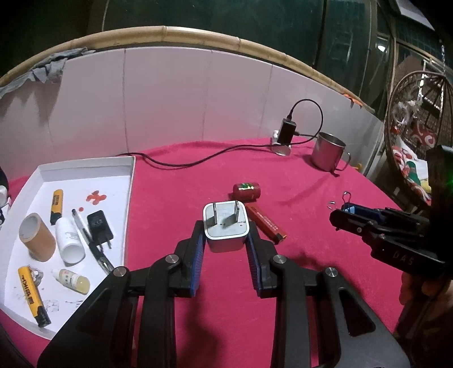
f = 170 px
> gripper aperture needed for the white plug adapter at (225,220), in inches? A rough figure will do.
1 in.
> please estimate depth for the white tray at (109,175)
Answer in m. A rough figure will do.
0.29 m.
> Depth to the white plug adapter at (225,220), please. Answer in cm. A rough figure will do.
10 cm.
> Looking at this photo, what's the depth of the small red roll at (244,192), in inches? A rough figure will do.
11 in.
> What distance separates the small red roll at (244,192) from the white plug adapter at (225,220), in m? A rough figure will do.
0.18 m.
